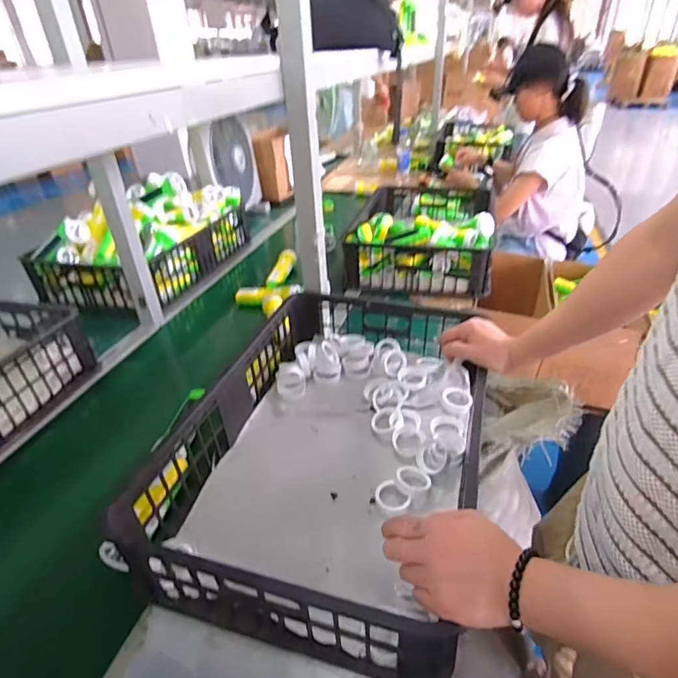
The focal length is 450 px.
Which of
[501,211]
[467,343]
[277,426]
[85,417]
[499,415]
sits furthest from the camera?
[501,211]

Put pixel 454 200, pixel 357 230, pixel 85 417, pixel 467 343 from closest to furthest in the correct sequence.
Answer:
pixel 467 343 → pixel 85 417 → pixel 357 230 → pixel 454 200

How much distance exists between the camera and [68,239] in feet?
3.741

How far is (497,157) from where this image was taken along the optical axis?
2.197m

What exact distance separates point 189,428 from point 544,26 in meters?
2.645

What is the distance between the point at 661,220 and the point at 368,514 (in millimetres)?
519

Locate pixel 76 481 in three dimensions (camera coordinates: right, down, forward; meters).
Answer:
(-0.523, 0.286, 0.887)

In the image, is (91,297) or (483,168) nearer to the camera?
(91,297)

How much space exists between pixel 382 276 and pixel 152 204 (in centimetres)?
64.0

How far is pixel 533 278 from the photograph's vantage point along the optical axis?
4.447 feet

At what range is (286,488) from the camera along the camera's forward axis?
0.663 meters

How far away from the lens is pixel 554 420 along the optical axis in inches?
35.32

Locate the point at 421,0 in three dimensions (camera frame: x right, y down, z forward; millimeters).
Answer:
(418, -1696, 2335)

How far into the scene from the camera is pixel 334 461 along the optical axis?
0.708 m

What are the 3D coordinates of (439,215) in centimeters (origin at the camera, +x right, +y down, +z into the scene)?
(35.9, -43.6, 160.8)

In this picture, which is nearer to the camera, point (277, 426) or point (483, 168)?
point (277, 426)

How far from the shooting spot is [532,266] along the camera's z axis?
134.1cm

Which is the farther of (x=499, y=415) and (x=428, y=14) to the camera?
(x=428, y=14)

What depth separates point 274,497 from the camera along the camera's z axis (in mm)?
649

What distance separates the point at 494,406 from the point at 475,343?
41.9cm

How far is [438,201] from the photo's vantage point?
5.244 feet

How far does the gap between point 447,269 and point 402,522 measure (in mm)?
823

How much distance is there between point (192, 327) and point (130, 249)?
337 millimetres
